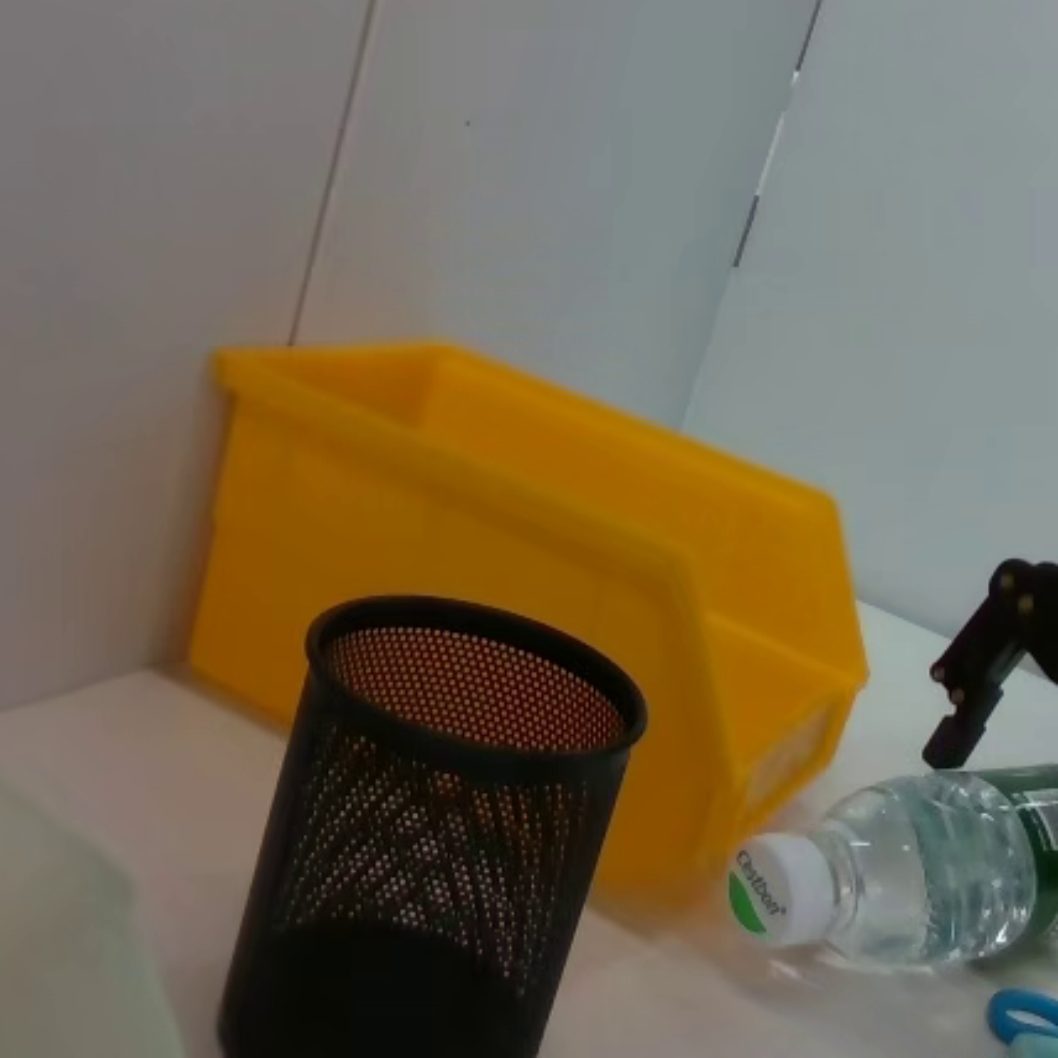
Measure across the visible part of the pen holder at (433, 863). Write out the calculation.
True size ≈ 7.7 cm
Opposite edges: (270, 811), (590, 886)
Size in the image = √((590 − 270)² + (886 − 811)²) = 329 px
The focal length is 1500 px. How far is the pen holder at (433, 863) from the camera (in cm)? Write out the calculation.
Depth = focal length × true size / size in the image = 1500 × 7.7 / 329 = 35.1 cm
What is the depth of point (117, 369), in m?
0.472
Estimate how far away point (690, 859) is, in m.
0.457
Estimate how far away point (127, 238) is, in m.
0.454
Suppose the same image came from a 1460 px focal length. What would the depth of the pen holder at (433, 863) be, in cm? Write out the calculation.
Depth = focal length × true size / size in the image = 1460 × 7.7 / 329 = 34.2 cm
